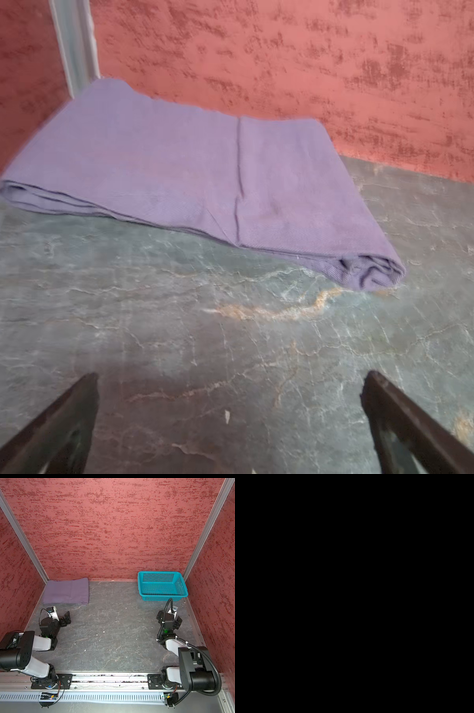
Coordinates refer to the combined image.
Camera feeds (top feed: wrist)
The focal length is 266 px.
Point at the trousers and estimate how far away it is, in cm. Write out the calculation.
Pixel: (183, 172)
Endpoints: (37, 132), (370, 213)
Size in pixels = √((370 - 37)² + (213 - 132)²) = 343 px
Physical size ≈ 32.8 cm
Distance from the camera = focal length × physical size / size in pixels = 266 × 32.8 / 343 = 25.4 cm
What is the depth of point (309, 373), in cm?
18.1
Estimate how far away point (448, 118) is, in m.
0.398
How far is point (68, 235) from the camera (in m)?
0.228
